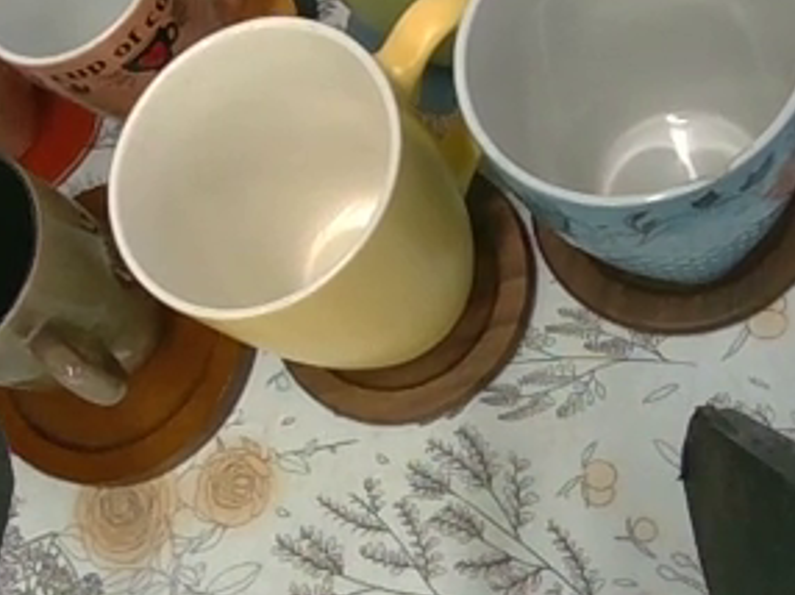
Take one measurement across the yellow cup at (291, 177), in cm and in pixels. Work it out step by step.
Actual span ≈ 8.9 cm
Endpoints: (289, 20), (295, 362)
Span in pixels = sqrt((295 - 289)^2 + (362 - 20)^2) = 342 px
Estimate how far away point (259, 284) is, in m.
0.363
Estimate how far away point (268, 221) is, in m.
0.369
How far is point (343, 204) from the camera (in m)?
0.393
